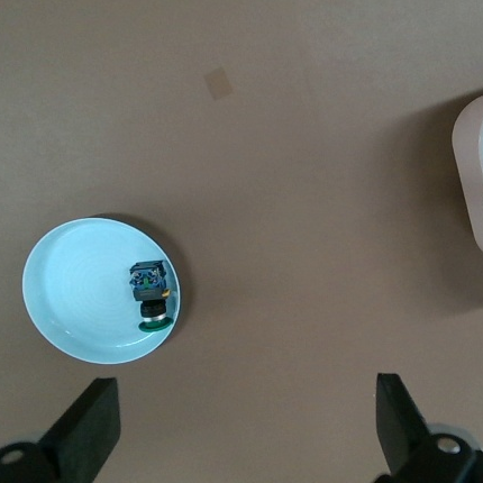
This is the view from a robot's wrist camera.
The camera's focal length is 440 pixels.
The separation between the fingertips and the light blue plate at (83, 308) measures 43.3 centimetres.
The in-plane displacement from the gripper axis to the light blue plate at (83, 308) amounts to 22.7 centimetres to the left and 8.0 centimetres down.
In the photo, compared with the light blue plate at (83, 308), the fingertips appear lower.
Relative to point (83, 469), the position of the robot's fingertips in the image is higher.
